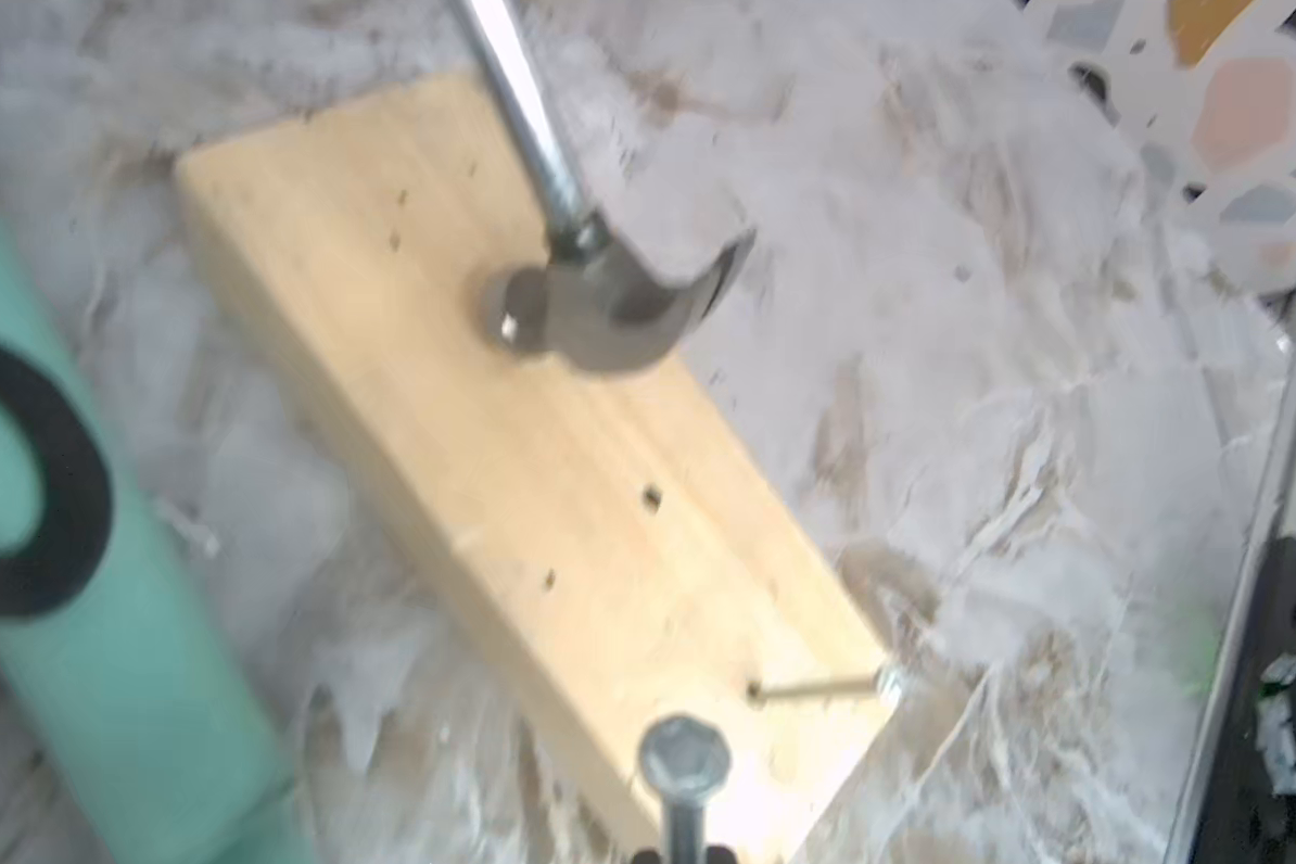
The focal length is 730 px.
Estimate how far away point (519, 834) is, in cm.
18.3
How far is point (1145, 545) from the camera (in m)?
0.328
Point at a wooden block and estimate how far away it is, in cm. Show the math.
Pixel: (588, 516)
Edge pixels: (299, 121), (810, 825)
Size in pixels = √((810 - 299)² + (825 - 121)²) = 870 px
Actual size ≈ 19.7 cm
Depth = focal length · actual size / size in pixels = 730 · 19.7 / 870 = 16.5 cm
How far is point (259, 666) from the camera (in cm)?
16.9
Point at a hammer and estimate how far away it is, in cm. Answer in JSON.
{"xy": [588, 307], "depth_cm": 14.7}
